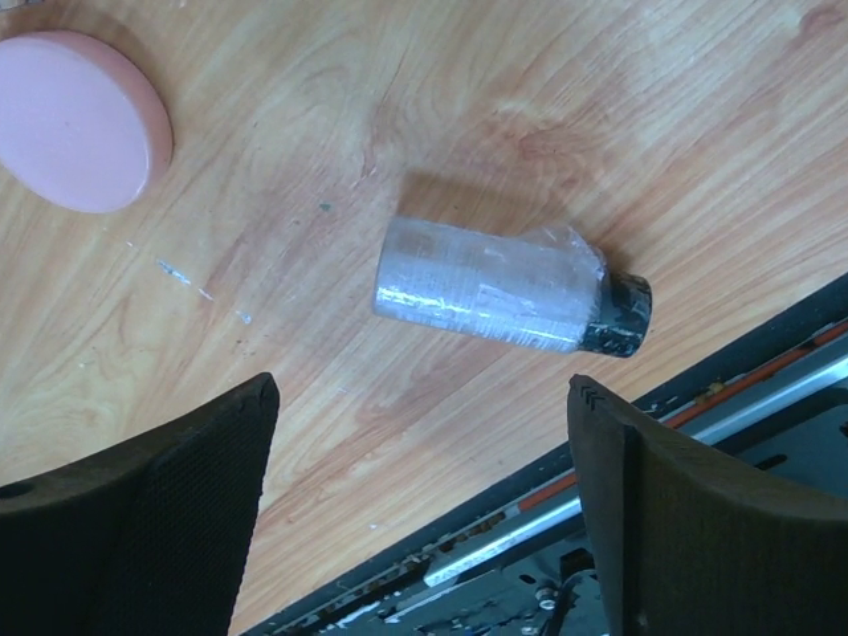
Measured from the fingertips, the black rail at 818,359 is 18.5 cm away.
